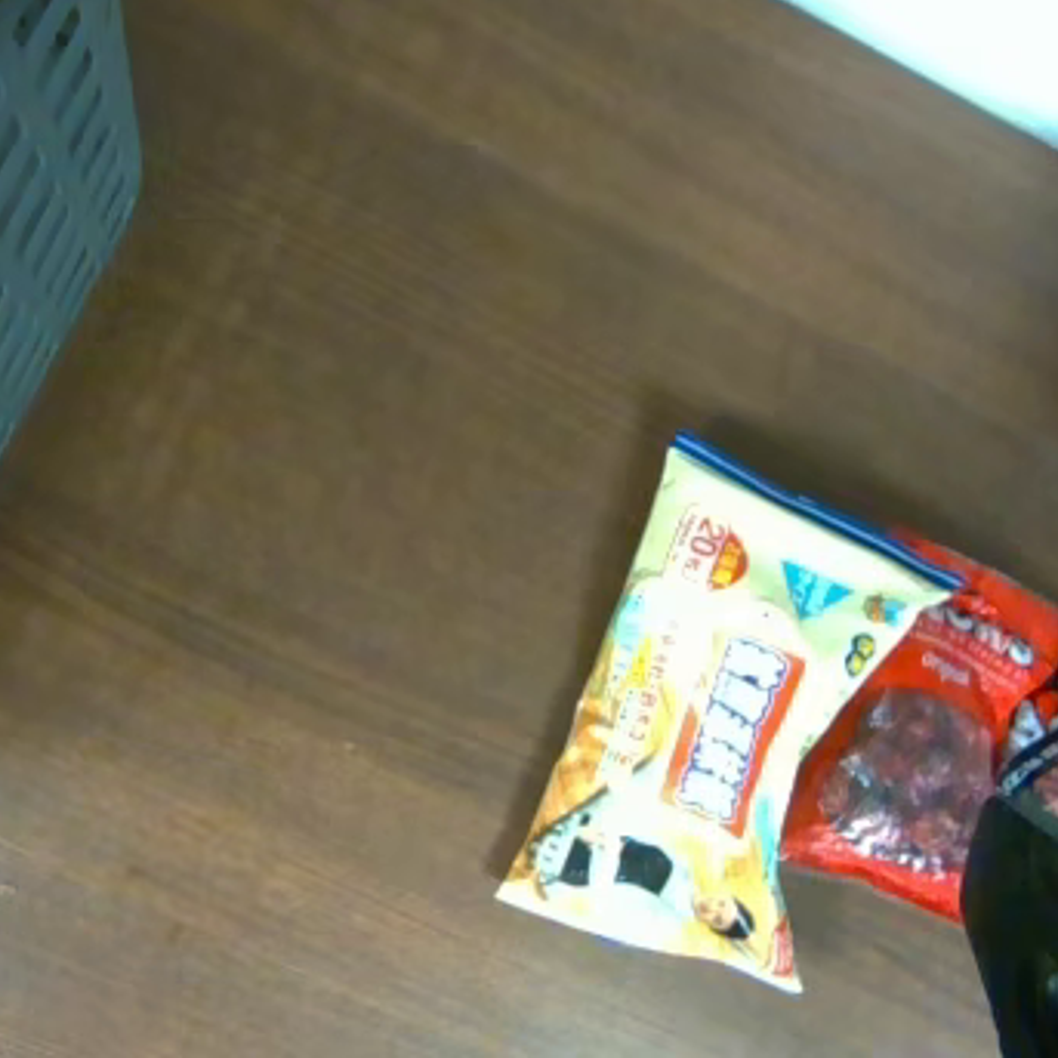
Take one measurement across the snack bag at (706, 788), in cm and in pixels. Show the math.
Real size: about 20.5 cm
Endpoints: (644, 949), (817, 506)
Apparent size = sqrt((817 - 644)^2 + (949 - 506)^2) = 476 px
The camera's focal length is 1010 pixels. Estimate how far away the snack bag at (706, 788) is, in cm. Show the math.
Depth = focal length * real size / apparent size = 1010 * 20.5 / 476 = 43.5 cm
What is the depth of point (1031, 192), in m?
0.518
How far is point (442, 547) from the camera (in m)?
0.463
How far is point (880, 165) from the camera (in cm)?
50.9
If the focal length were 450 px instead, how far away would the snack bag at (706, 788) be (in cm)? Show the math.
Depth = focal length * real size / apparent size = 450 * 20.5 / 476 = 19.4 cm
